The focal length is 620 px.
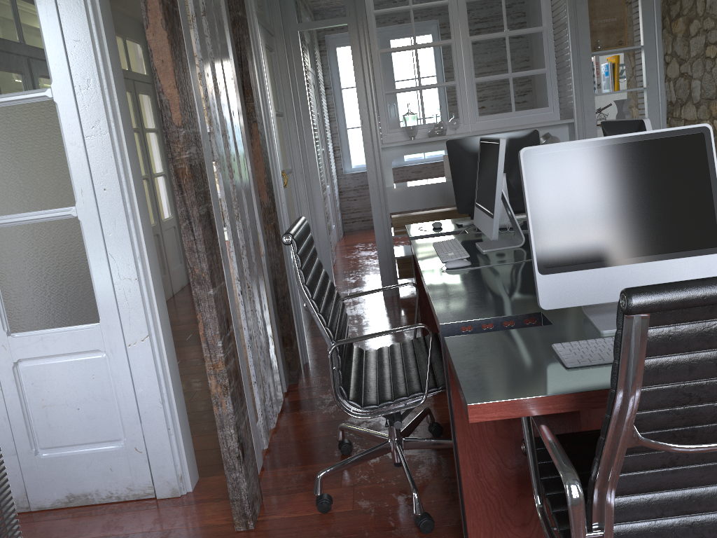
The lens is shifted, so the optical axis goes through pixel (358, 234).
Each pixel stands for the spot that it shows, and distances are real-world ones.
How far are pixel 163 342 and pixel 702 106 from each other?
148 inches

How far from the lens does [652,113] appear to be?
471 cm

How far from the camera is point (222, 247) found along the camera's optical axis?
239cm

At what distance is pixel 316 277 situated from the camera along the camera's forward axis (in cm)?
222

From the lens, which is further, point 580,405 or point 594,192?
point 594,192

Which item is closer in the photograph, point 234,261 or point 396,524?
point 396,524

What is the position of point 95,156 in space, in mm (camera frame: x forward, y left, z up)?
(2234, 948, 280)

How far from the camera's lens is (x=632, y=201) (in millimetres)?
1568

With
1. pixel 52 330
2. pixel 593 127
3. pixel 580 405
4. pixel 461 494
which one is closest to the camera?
pixel 580 405

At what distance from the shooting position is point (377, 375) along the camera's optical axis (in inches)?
90.2

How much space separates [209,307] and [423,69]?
140 inches

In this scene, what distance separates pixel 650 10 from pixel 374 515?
4155mm

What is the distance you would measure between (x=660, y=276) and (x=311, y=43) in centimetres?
671

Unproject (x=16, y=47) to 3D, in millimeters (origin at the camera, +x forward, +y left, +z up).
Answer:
(2205, 1217, 665)

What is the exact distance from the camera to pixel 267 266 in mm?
3205

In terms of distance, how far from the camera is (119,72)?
228 centimetres

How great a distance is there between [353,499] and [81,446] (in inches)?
43.3

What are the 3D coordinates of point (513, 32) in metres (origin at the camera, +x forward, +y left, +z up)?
(4.97, -1.24, 1.62)

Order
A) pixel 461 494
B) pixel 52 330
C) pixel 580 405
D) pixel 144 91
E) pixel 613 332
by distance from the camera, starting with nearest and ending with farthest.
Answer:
pixel 580 405 < pixel 613 332 < pixel 461 494 < pixel 52 330 < pixel 144 91

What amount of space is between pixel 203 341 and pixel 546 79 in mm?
3956

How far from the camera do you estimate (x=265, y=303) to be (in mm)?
3037

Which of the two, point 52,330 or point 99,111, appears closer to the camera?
point 99,111

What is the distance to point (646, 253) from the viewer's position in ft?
5.13
